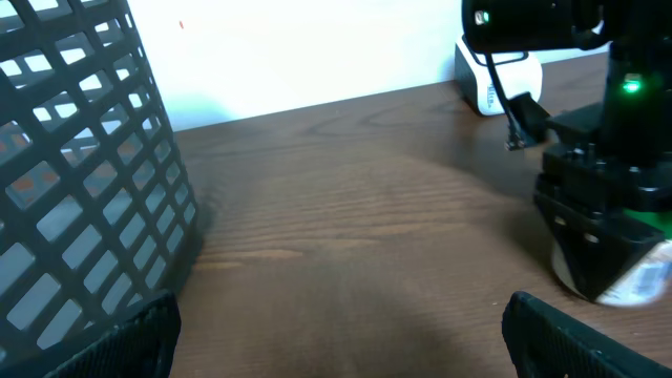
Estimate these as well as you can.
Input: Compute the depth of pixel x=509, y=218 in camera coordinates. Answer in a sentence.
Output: From the lens, pixel x=509, y=218 is about 32 cm away.
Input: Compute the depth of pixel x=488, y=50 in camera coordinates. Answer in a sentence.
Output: From the lens, pixel x=488, y=50 is about 20 cm away.
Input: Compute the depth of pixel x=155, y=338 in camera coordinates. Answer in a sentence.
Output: From the lens, pixel x=155, y=338 is about 9 cm away.
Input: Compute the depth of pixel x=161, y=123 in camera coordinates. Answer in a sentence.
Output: From the lens, pixel x=161, y=123 is about 28 cm away.
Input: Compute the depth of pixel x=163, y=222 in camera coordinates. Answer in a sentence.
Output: From the lens, pixel x=163, y=222 is about 28 cm away.
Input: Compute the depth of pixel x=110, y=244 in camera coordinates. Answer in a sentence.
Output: From the lens, pixel x=110, y=244 is about 21 cm away.
